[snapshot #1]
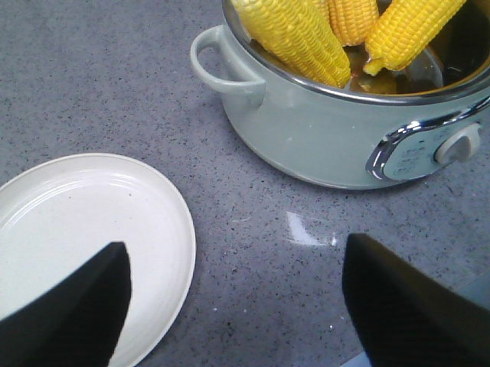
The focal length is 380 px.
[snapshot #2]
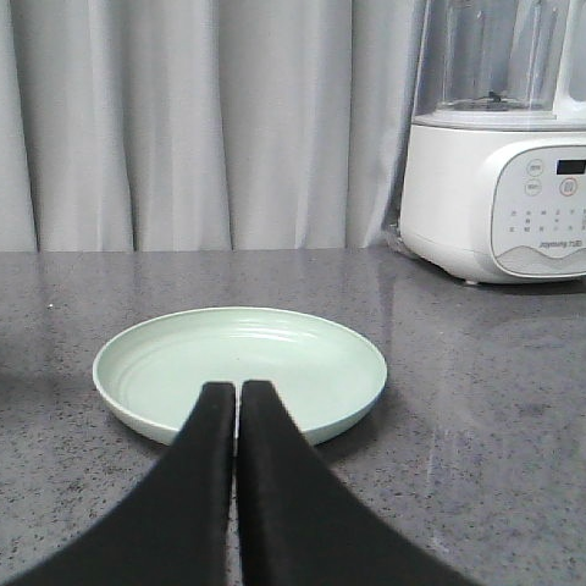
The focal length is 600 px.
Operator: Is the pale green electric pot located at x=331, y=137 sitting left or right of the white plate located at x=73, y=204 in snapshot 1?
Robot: right
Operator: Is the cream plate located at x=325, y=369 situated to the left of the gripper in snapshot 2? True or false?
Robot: false
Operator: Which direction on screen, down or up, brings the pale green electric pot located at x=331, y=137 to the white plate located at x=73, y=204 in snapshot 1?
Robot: down
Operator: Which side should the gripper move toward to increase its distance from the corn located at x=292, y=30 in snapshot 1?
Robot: left
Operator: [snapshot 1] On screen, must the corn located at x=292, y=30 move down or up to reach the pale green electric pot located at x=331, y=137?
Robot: down
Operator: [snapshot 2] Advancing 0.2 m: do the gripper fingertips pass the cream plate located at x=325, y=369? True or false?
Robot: false
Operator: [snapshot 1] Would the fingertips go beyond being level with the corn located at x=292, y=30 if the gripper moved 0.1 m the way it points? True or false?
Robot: false
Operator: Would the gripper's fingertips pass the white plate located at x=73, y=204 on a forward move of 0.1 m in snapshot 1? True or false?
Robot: false
